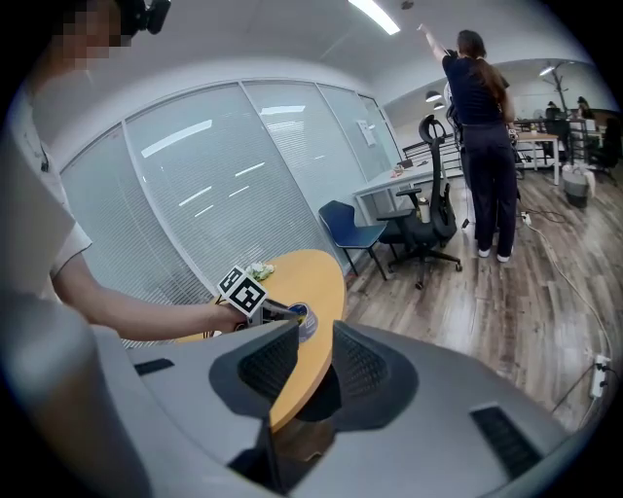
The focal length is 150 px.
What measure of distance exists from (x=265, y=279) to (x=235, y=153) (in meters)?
1.043

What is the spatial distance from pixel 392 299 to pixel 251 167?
1.605m

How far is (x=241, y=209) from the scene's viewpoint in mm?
1054

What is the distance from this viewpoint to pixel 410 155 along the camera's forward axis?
3074mm

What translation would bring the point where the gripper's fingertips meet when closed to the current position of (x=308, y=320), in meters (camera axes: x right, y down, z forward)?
(-0.008, 0.114, 0.219)

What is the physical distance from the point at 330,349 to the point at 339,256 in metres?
1.418

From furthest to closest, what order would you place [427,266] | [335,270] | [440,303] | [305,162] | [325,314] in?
[305,162], [427,266], [440,303], [335,270], [325,314]

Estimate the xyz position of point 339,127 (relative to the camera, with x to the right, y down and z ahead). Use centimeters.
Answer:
(33.5, -164.5, 162.7)

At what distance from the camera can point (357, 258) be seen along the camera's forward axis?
1835mm

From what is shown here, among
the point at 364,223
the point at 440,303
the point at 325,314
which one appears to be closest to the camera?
the point at 325,314

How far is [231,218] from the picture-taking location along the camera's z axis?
39.77 inches

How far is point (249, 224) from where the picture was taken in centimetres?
109.5

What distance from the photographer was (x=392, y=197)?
7.429ft

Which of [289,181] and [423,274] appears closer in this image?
[423,274]

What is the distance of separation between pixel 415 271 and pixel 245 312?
143.3cm

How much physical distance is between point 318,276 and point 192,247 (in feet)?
3.092

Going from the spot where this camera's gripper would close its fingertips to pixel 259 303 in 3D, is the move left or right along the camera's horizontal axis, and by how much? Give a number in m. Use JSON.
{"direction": "left", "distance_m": 0.101}

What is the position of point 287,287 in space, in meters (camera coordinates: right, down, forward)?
(-0.107, 0.151, 0.575)

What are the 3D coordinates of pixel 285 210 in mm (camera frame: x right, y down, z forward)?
(-254, -350, 1266)

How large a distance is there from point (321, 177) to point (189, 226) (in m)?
1.298

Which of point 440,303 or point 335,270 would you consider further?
point 440,303

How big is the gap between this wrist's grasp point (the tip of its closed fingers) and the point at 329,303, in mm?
299

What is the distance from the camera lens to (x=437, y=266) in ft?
3.592

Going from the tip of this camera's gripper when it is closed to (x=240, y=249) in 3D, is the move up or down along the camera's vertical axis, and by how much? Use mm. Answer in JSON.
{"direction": "up", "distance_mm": 56}

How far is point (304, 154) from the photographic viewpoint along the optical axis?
1340 mm

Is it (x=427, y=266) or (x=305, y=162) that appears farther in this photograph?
(x=305, y=162)

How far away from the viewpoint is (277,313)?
310 millimetres
